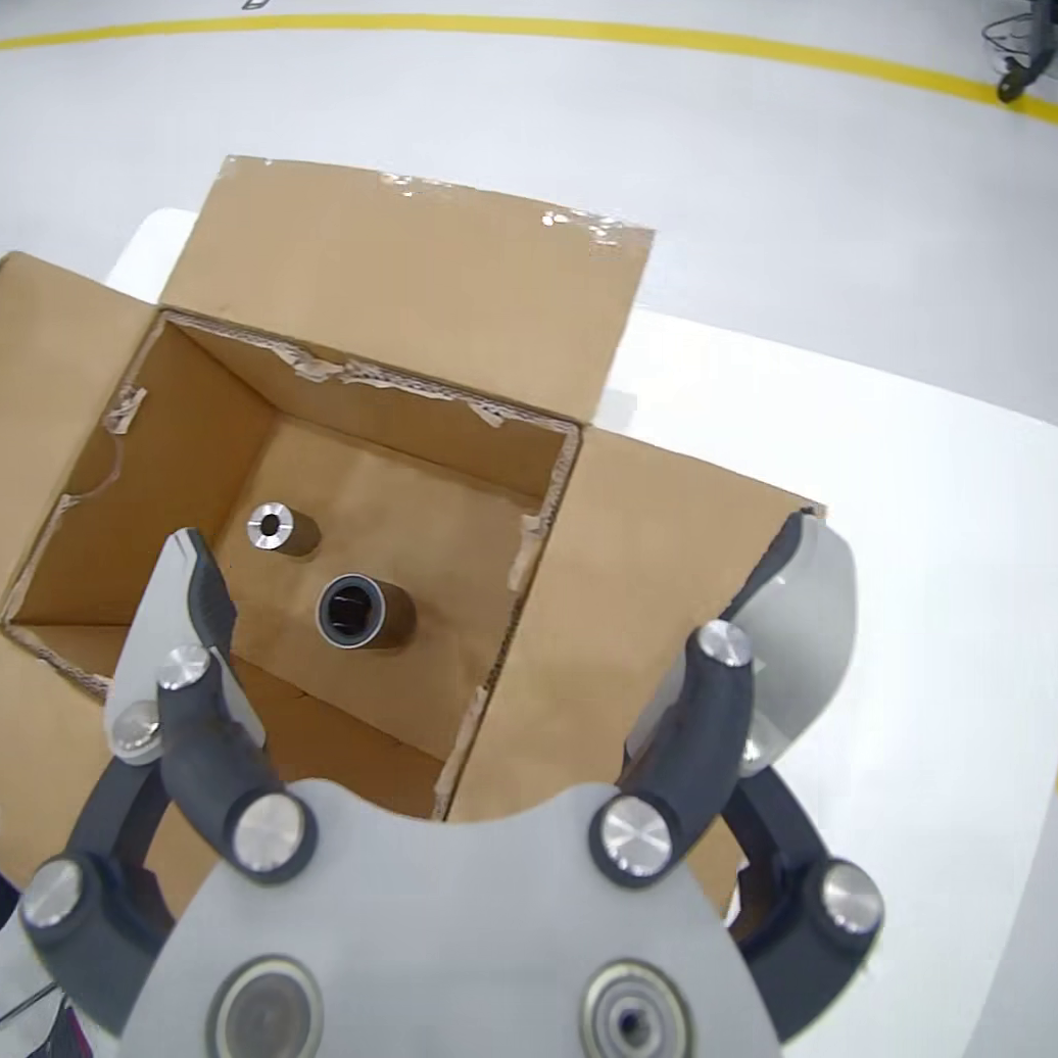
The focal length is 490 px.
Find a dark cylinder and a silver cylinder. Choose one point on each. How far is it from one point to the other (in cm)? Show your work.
Dark cylinder: pixel (361, 614), depth ≈ 35.8 cm
Silver cylinder: pixel (279, 530), depth ≈ 38.1 cm
Offset across the image ≈ 9.1 cm
Depth offset = 38.1 - 35.8 = 2.3 cm
Total distance = √(offset across the image² + depth offset²) = √(9.1² + 2.3²) = 9.4 cm
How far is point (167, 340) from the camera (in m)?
0.34
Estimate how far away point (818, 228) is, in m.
1.13
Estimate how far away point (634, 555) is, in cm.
23.1
